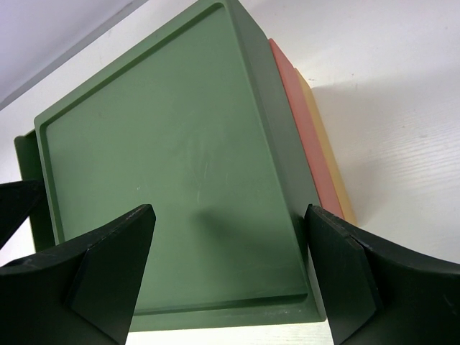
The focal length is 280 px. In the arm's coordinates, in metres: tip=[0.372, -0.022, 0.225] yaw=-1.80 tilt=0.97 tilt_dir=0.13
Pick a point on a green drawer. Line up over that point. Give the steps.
Green drawer: pixel (181, 129)
Where the gripper would land: (229, 210)
Offset right in the picture ≈ -0.031 m
Offset up in the picture ≈ 0.046 m
Picture right, in the arm's axes = (cos(yaw), sin(yaw)) = (cos(-1.80), sin(-1.80)) = (-0.227, -0.974)
Picture up, in the arm's axes = (-sin(yaw), cos(yaw)) = (0.974, -0.227)
Move = offset right · picture right + offset up · picture up = -0.031 · (-0.227, -0.974) + 0.046 · (0.974, -0.227) = (0.052, 0.020) m
New position = tip + move = (0.372, -0.022) + (0.052, 0.020) = (0.424, -0.002) m
Length of the move = √(0.052² + 0.020²) = 0.056 m
Already lined up (within 0.02 m)? 0.056 ≥ 0.02, so no
